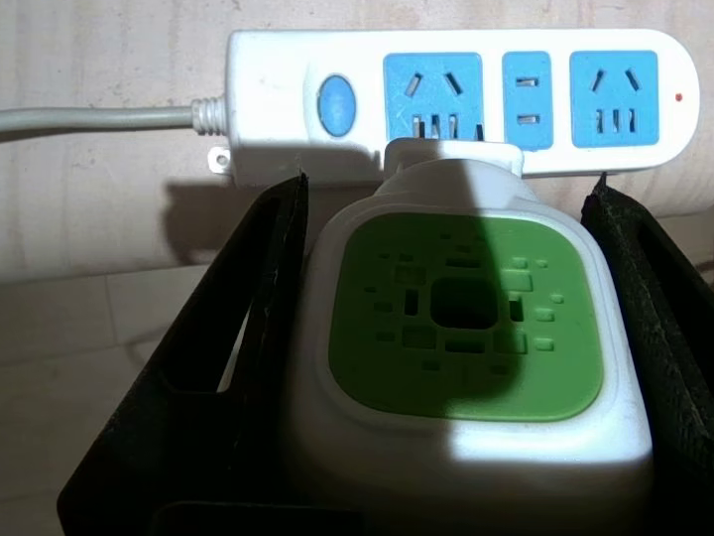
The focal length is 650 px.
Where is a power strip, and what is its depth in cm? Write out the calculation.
Pixel: (581, 94)
Edges: (225, 108), (699, 105)
Size in pixels = √((699 − 225)² + (108 − 105)²) = 474 px
Real size ≈ 17.1 cm
Depth = focal length × real size / size in pixels = 650 × 17.1 / 474 = 23.4 cm
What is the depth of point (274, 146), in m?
0.218
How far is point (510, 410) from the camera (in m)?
0.081
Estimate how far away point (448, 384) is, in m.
0.083
